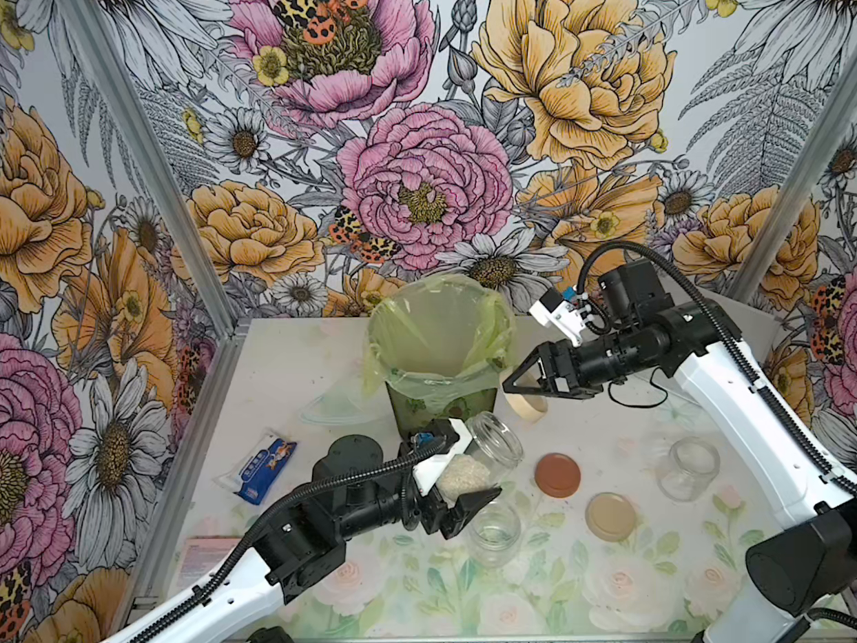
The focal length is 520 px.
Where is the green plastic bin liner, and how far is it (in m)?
(443, 341), 0.938 m
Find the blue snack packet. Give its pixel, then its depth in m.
(255, 472), 0.951 m
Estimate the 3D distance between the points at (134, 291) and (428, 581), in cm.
71.5
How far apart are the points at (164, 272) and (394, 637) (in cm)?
79.4
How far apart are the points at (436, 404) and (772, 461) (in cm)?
46.2
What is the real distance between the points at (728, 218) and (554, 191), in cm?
37.1
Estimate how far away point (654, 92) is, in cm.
88.7
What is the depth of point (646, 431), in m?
1.035
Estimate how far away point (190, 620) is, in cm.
46.2
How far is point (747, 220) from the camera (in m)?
1.075
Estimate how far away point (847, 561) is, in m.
0.484
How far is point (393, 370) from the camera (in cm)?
79.7
